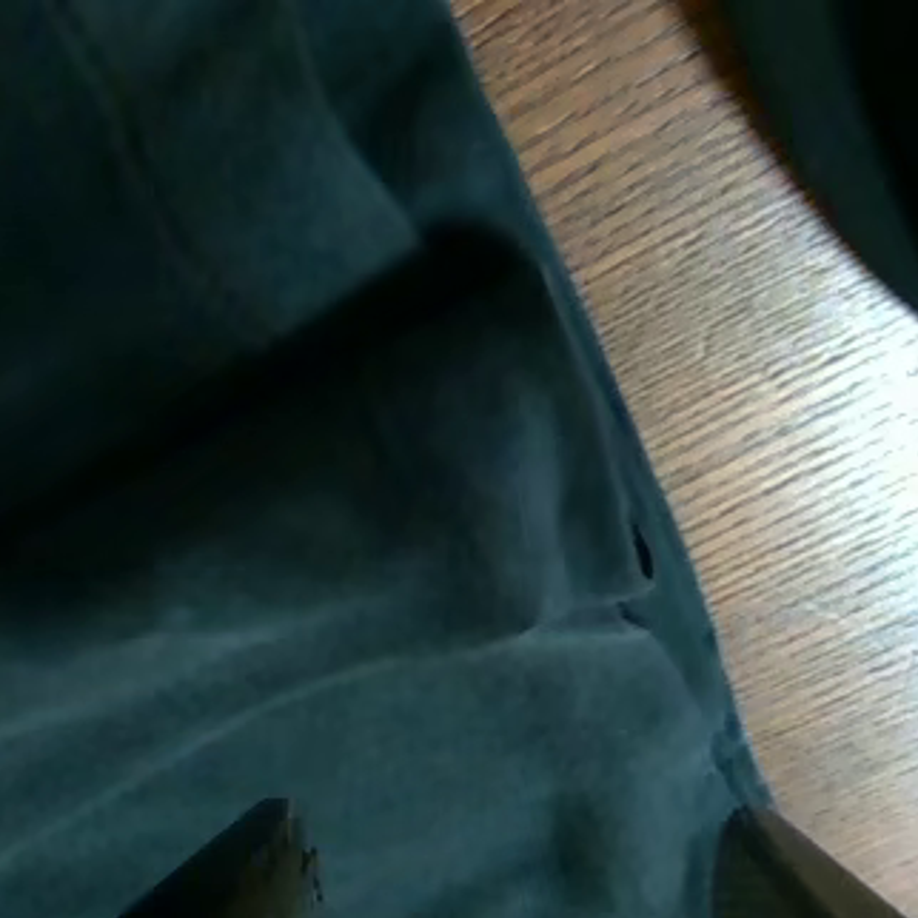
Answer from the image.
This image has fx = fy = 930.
Query: Measure how far the dark cloth at (141, 523) sits above or below the gripper's centerline in the wrist view.
Result: Up by 0.8 inches
Query: Left of the end effector or right of it, where's the dark cloth at (141, 523)?
Result: Left
Query: From the tips of the fingers, how far forward along the approach axis is the dark cloth at (141, 523)?
Result: 1.4 inches
